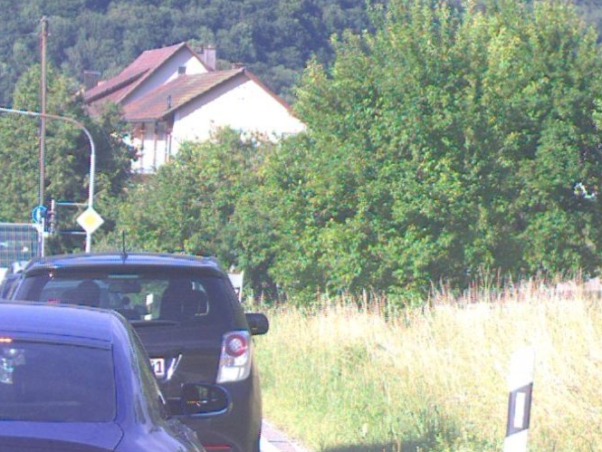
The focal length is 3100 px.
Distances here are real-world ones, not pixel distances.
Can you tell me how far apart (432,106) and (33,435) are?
159 ft

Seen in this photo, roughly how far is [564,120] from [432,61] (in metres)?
13.5

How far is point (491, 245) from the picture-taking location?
57454 mm

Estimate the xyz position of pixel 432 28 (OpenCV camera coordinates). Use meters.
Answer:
(2.45, -3.65, 57.98)

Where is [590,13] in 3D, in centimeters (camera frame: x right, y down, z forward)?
(664, -486, 7142)

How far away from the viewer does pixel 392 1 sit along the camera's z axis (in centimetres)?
5834

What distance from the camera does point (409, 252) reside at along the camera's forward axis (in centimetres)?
5631

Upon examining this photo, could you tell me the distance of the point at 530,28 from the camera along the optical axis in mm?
58572

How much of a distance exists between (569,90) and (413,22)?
12.9 metres

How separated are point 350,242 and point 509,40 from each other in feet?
16.5

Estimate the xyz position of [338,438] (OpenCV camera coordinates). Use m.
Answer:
(0.31, 1.79, 26.34)

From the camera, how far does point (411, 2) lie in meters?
59.0

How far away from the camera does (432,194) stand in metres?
56.9

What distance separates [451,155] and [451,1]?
3.06 meters

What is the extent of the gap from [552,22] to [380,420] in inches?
1776

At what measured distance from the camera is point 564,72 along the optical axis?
70.3 metres

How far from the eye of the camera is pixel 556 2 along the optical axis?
71839mm

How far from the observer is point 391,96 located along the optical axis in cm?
5849
